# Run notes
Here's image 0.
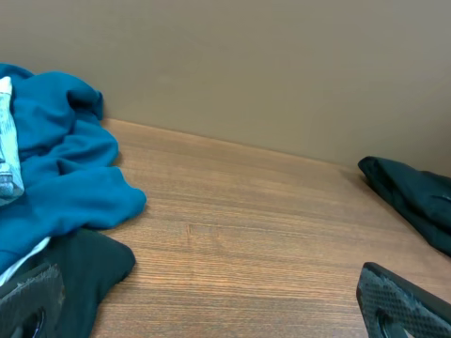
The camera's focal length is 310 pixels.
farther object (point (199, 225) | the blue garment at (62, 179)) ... Point (199, 225).
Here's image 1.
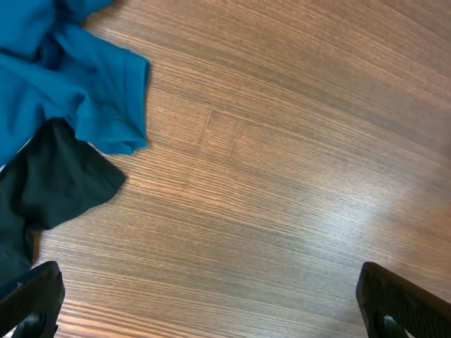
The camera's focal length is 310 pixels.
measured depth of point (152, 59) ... 29.5 centimeters.
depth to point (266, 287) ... 33.8 centimeters.
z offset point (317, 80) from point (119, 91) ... 6.5 centimeters.
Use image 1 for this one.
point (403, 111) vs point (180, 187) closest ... Point (180, 187).
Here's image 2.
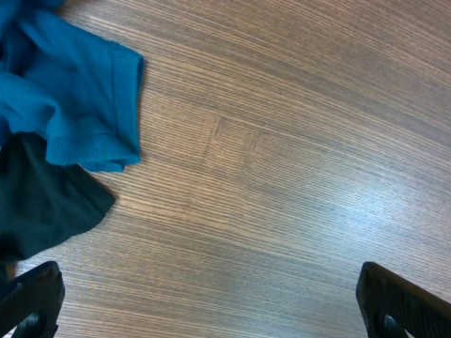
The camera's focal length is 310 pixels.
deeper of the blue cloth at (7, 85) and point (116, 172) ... Point (116, 172).
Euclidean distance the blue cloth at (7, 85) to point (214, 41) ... 15.4 centimeters.
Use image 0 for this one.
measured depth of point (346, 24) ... 55.0 centimeters.
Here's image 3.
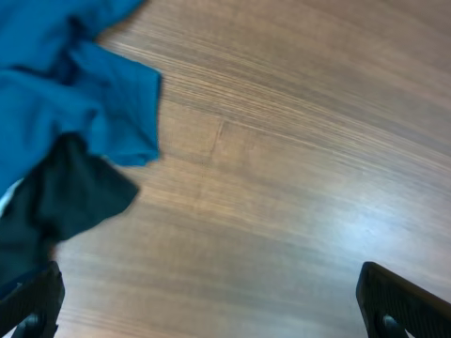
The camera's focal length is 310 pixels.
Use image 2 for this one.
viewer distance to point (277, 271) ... 28.8 centimeters.
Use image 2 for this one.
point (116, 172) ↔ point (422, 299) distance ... 22.1 centimeters.
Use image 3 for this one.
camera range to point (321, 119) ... 33.9 centimeters.
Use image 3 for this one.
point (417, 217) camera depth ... 37.0 centimeters.
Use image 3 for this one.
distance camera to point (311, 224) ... 33.9 centimeters.
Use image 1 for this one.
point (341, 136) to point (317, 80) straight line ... 6.9 centimeters.
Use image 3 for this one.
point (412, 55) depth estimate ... 36.4 centimeters.
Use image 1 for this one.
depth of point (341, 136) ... 35.4 centimeters.
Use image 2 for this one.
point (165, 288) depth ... 26.5 centimeters.
